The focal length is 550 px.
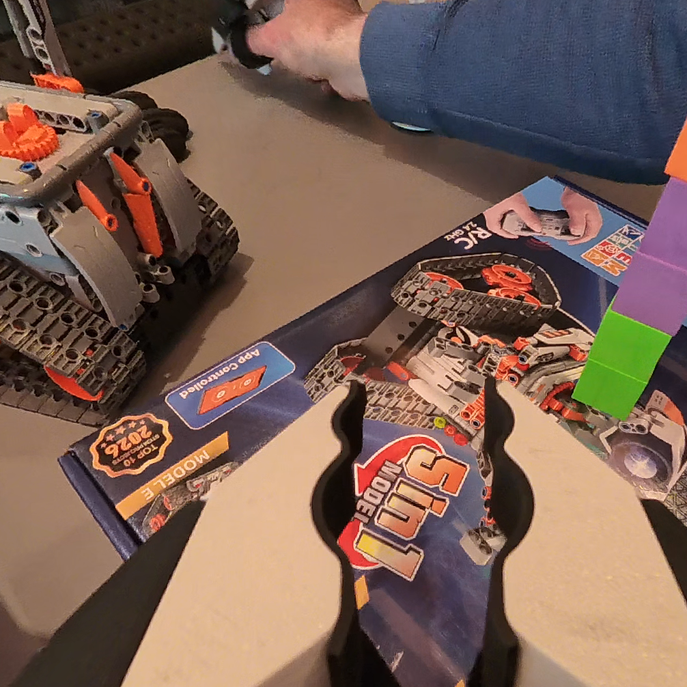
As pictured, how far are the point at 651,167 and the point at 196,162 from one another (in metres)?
0.36

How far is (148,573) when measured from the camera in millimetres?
80

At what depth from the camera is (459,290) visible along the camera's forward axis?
0.29 m

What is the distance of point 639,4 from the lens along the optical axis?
0.32 metres

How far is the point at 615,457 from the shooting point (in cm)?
20.6

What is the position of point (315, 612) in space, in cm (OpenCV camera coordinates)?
(-0.4, 3.6, 7.0)

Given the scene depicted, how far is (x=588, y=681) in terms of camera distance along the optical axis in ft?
0.18

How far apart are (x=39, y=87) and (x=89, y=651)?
1.095ft

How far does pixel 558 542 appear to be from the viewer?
76mm

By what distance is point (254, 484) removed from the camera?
9.7 centimetres

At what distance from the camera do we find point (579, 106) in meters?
0.35

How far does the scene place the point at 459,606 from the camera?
169 millimetres

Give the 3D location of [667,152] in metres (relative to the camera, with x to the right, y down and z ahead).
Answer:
(0.195, -0.110, 0.328)

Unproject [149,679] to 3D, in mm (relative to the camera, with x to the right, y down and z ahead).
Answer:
(-23, 40, 63)
